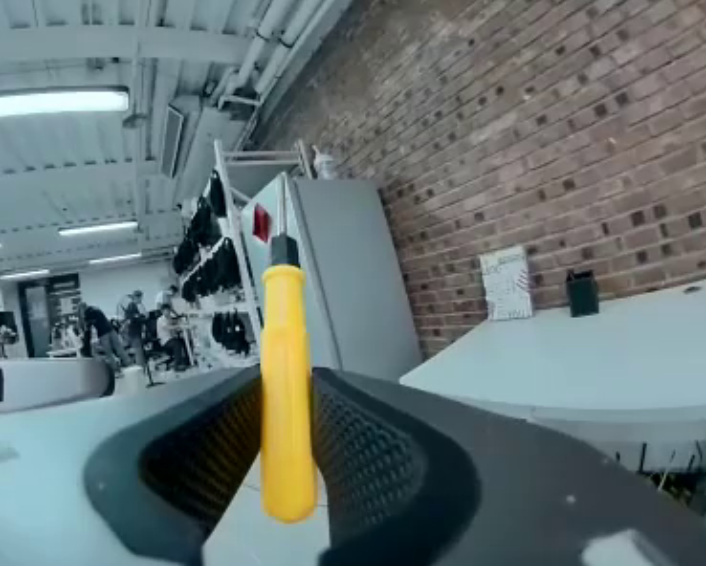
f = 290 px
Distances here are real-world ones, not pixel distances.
distance from point (391, 224) to point (502, 41) = 1.00 m
point (502, 41) observed depth = 0.85 m
point (98, 75) depth value = 1.28 m
